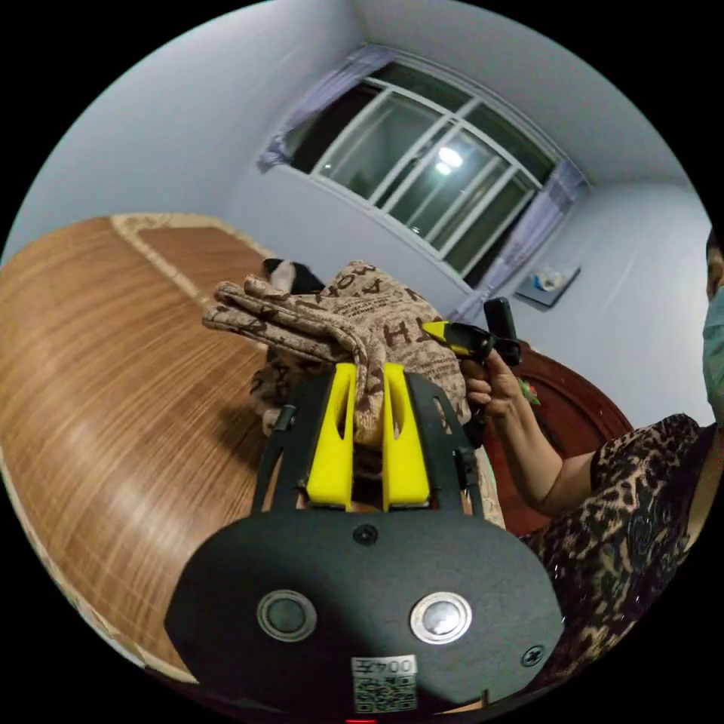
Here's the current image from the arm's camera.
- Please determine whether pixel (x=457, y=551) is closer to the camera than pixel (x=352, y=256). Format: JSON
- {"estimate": true}
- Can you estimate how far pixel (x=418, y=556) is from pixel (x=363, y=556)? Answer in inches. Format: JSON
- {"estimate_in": 0.6}
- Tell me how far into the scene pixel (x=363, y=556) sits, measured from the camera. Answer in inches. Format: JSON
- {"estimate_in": 1.6}
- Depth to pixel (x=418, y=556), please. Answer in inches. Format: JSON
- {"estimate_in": 1.6}
